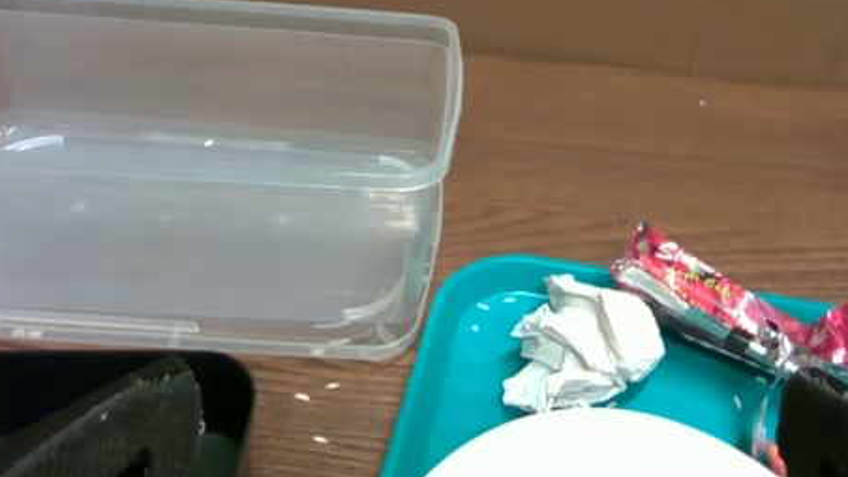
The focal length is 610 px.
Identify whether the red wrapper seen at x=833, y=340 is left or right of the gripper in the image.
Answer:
right
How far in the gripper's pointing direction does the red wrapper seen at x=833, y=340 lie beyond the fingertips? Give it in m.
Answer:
0.140
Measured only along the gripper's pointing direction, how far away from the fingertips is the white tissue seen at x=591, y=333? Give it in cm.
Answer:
14.7
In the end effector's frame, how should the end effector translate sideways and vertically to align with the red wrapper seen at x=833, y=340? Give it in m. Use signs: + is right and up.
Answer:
[+0.154, -0.113]
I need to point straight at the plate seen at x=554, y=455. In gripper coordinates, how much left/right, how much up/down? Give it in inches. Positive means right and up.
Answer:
[+1.0, -5.4]
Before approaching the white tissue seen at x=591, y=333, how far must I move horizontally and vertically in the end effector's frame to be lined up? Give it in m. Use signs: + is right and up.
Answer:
[+0.046, -0.114]
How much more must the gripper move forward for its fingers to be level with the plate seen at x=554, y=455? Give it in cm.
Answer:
10.0
